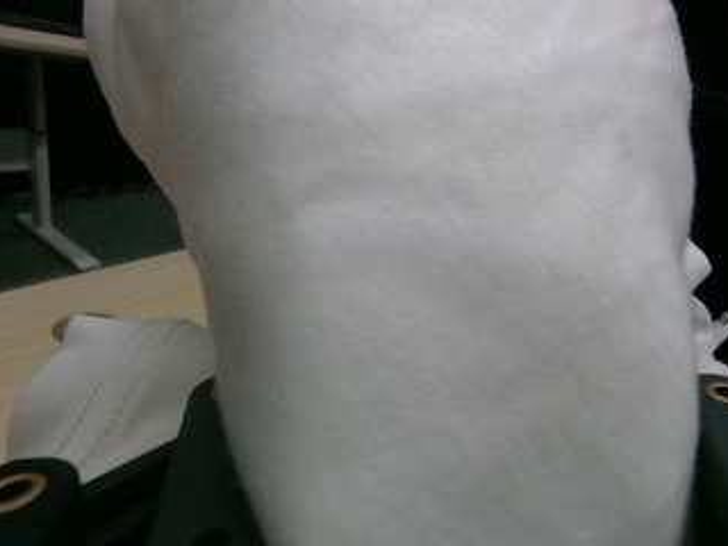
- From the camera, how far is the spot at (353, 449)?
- 2.2 in
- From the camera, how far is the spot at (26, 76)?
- 67.0 in
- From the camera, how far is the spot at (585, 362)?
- 2.1 in
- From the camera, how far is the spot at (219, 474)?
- 2.6 in
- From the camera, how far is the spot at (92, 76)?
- 82.5 in
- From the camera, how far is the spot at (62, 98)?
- 80.7 in
